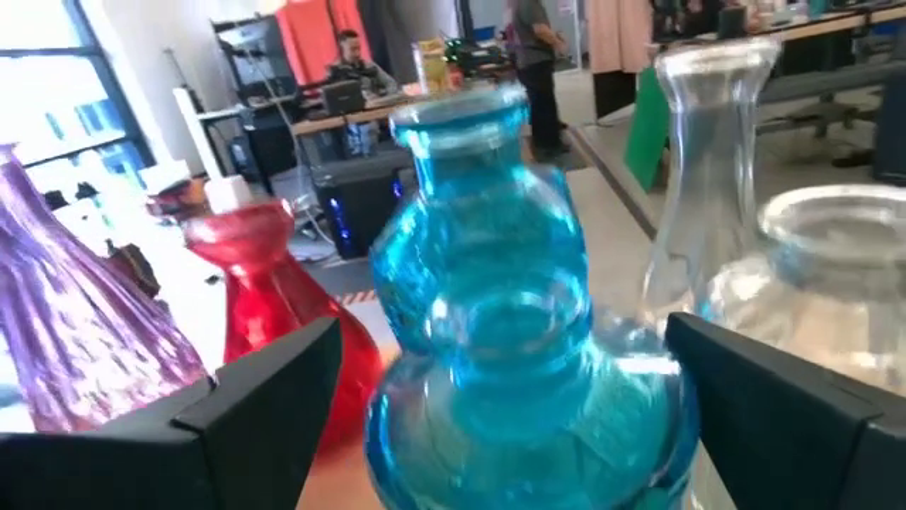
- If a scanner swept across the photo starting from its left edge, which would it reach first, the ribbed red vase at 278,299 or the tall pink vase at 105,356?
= the tall pink vase
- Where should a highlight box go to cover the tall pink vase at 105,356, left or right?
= left
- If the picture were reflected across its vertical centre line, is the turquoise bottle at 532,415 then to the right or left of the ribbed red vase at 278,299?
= left
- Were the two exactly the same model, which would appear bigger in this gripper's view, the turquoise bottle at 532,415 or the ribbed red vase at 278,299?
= the turquoise bottle
